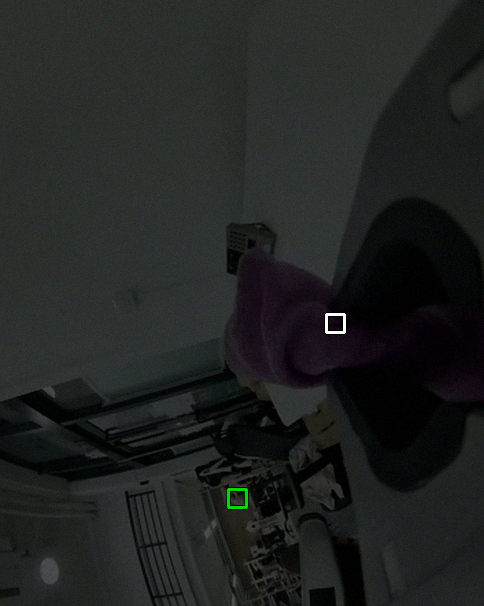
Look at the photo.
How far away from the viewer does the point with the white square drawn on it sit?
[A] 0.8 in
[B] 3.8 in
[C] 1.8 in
[B] 3.8 in
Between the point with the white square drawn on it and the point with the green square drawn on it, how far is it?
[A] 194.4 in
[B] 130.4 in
[A] 194.4 in
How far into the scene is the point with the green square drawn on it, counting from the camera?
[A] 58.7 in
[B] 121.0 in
[B] 121.0 in
